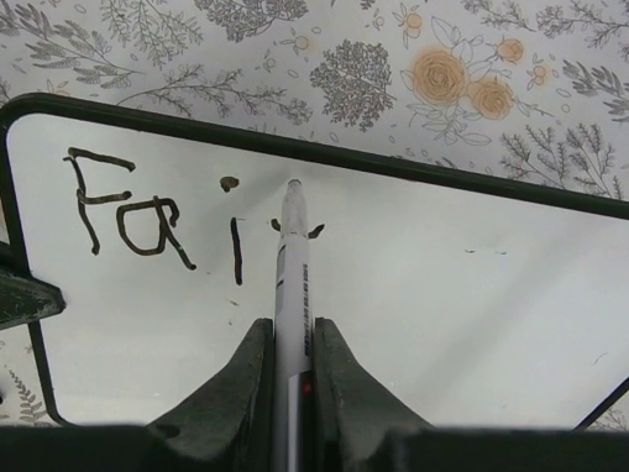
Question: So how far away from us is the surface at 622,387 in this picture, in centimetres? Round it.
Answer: Its depth is about 27 centimetres.

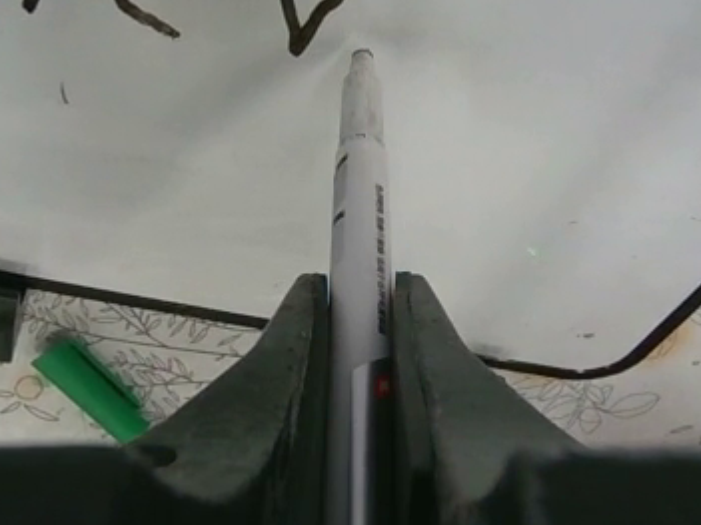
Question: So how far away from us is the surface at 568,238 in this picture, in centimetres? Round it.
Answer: Its depth is about 24 centimetres.

